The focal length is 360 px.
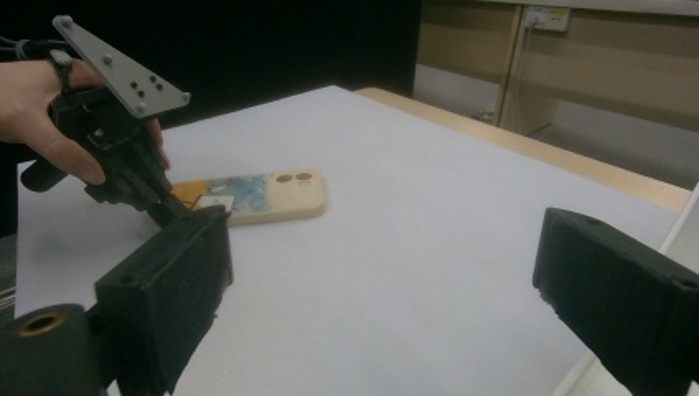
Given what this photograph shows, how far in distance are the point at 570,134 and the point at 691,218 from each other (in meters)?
2.094

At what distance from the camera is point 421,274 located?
28.2cm

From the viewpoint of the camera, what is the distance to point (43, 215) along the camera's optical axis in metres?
0.364

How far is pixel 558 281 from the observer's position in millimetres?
87

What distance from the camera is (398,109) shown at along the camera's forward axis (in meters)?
0.580

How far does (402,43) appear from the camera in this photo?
145.5 cm

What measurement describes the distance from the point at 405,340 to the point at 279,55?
1078 millimetres

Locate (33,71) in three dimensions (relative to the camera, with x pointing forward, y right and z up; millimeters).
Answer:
(251, -223, 89)

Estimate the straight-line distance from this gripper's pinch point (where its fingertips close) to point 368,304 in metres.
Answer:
0.162

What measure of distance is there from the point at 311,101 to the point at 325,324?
460 mm

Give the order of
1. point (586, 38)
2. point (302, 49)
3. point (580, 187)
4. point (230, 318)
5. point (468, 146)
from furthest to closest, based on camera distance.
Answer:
1. point (586, 38)
2. point (302, 49)
3. point (468, 146)
4. point (580, 187)
5. point (230, 318)

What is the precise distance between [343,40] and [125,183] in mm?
1160

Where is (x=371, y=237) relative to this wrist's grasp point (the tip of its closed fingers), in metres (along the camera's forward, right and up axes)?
(0.209, 0.011, -0.029)

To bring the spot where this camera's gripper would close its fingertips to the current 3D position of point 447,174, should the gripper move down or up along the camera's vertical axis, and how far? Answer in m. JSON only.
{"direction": "up", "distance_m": 0.034}

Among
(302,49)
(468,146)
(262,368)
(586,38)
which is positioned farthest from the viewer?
(586,38)

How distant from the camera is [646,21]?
1234mm

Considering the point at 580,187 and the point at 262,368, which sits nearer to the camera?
the point at 262,368

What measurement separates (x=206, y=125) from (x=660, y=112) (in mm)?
1566

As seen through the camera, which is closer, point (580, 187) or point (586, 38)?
point (580, 187)

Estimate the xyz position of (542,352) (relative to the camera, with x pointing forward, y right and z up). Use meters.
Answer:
(0.223, 0.121, -0.097)

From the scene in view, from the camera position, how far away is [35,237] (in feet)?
1.092

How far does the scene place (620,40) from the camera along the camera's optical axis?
1.307 meters

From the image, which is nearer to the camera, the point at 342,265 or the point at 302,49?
the point at 342,265

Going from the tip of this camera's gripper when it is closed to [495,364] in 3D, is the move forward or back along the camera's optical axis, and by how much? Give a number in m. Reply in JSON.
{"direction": "forward", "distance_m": 0.105}

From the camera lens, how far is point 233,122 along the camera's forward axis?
55.5 cm

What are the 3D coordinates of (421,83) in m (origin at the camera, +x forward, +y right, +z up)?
(2.803, 0.563, 0.901)

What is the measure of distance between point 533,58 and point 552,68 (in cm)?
9.6
